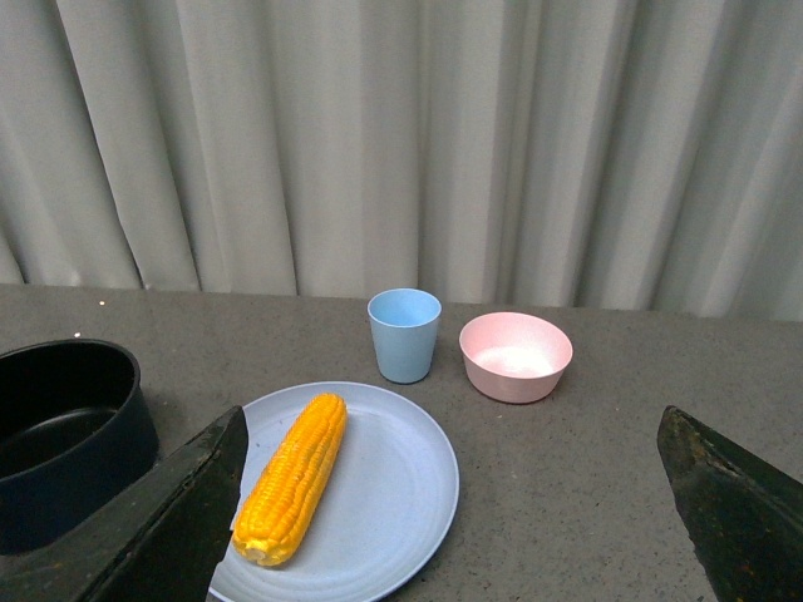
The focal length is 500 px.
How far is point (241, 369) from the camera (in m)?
0.57
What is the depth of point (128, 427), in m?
0.40
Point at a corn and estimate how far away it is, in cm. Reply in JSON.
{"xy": [274, 519], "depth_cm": 34.3}
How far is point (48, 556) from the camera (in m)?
0.06
